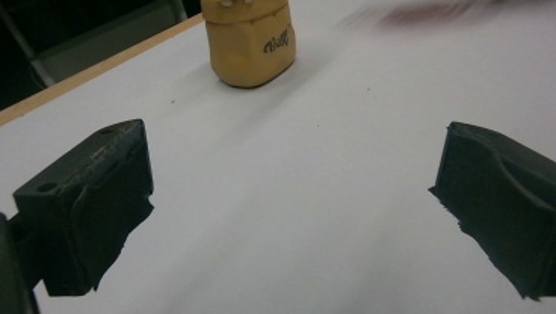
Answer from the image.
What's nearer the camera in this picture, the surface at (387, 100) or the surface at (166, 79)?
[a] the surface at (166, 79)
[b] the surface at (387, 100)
b
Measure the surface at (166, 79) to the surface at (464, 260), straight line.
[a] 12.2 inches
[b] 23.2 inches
a
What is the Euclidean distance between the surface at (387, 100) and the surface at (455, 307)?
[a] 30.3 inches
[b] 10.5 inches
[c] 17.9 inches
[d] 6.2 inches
d
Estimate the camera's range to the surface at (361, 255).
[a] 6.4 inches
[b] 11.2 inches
a
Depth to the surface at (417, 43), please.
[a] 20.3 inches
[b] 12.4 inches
b
